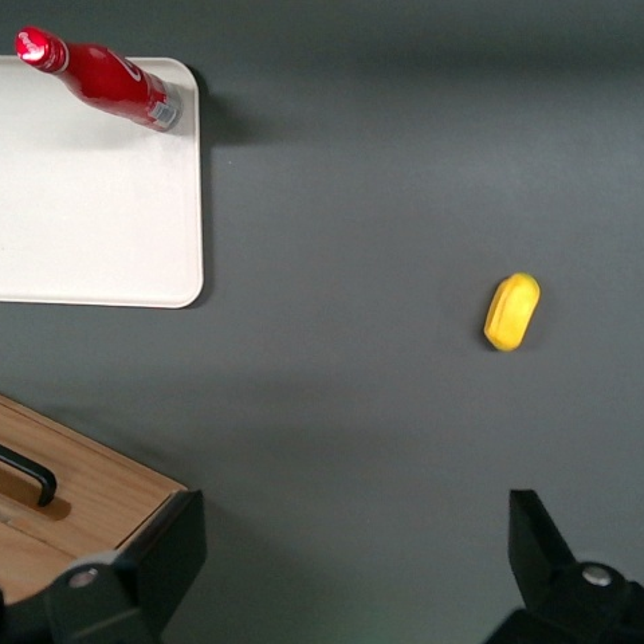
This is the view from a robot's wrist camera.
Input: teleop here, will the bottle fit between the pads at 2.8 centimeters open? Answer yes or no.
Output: no
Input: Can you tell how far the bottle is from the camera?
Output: 42.6 centimeters
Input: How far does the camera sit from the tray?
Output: 57.8 centimeters
